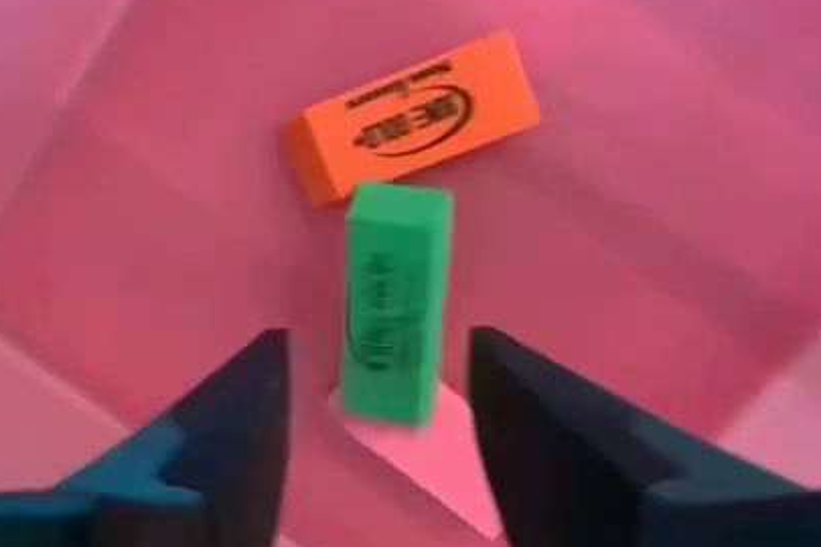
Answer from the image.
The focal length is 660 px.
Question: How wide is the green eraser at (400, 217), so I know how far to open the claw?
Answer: 0.019 m.

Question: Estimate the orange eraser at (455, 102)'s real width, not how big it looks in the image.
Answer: 0.020 m.

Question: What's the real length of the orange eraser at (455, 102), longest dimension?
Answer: 0.051 m.

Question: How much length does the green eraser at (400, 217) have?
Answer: 0.047 m.

